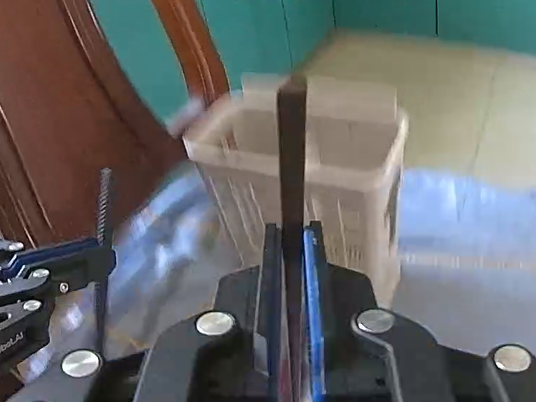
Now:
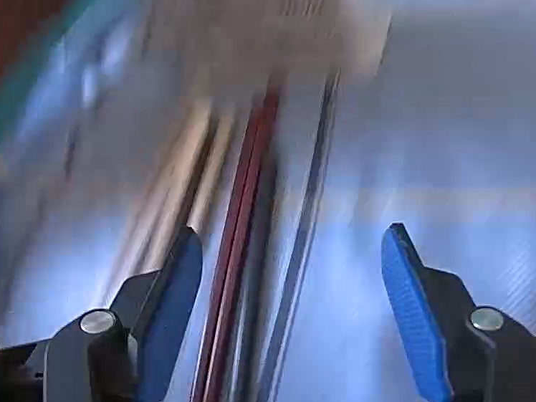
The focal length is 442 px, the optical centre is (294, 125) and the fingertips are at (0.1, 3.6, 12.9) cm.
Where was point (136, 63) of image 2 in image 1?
[203, 255]
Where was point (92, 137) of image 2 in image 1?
[167, 311]
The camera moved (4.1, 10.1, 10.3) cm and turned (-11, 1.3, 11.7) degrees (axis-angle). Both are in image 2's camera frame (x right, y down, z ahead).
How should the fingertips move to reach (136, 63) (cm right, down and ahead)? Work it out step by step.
Match in image 1: (203, 255)
Lens distortion: too large to triangulate
Depth ≈ 30.8 cm
Right of the camera ≈ -11.6 cm
Down from the camera ≈ -4.6 cm
From the fingertips = (right, down, depth) - fingertips = (-11.6, -4.6, 30.8) - (0.1, 3.6, 12.9) = (-11.7, -8.2, 17.9) cm
Would closing now pinch that exact spot? no
